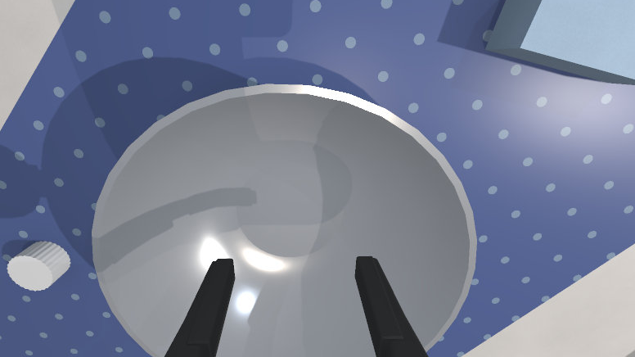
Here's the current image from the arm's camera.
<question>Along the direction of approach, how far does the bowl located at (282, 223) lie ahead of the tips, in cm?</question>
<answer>5.7 cm</answer>
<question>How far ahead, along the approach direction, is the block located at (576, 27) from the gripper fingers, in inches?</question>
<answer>1.4 in</answer>
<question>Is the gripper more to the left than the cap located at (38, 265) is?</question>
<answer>nope</answer>
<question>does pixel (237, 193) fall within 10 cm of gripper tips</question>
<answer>yep</answer>
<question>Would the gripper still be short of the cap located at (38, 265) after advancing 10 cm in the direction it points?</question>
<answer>nope</answer>
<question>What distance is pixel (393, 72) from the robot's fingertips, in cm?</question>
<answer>11.3 cm</answer>
